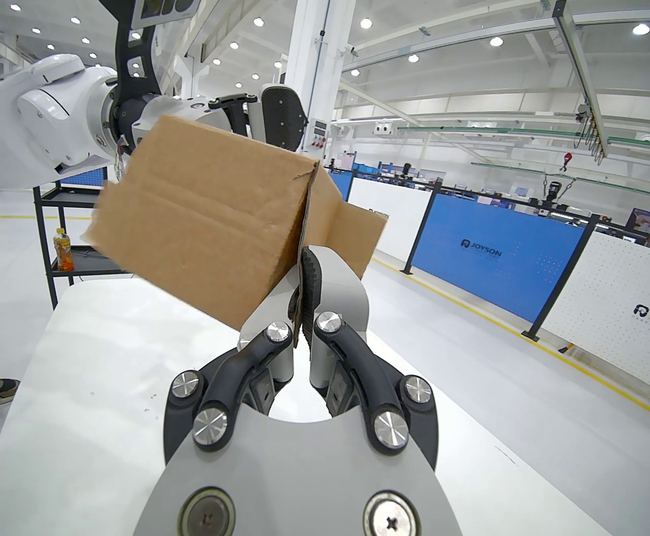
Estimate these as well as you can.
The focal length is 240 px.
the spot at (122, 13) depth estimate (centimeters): 14
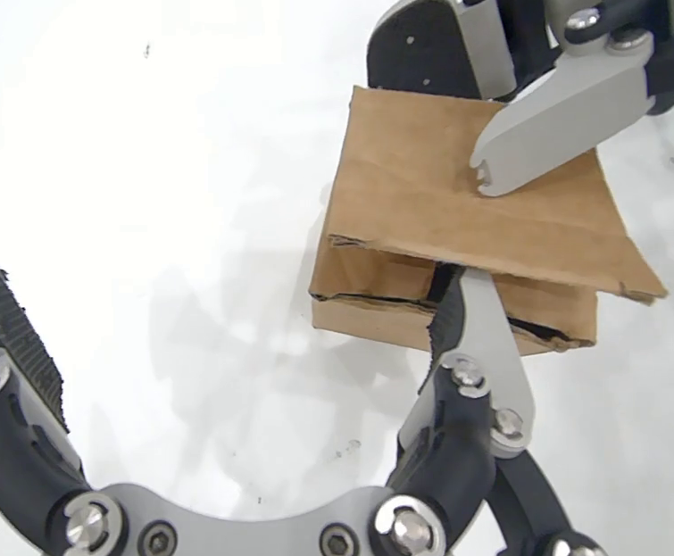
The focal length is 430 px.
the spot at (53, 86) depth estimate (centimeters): 24
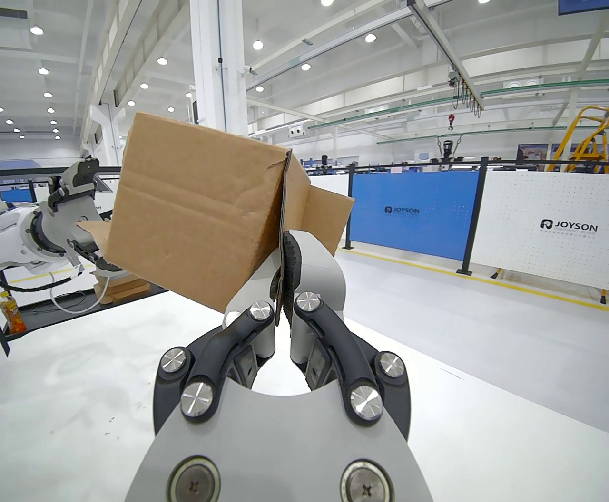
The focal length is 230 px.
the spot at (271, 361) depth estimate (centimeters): 40
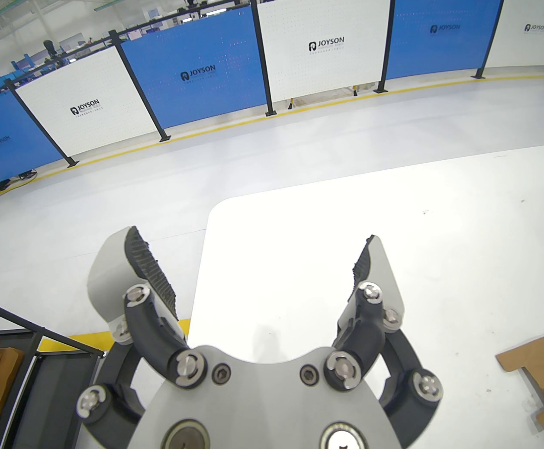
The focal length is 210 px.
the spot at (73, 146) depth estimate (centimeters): 250
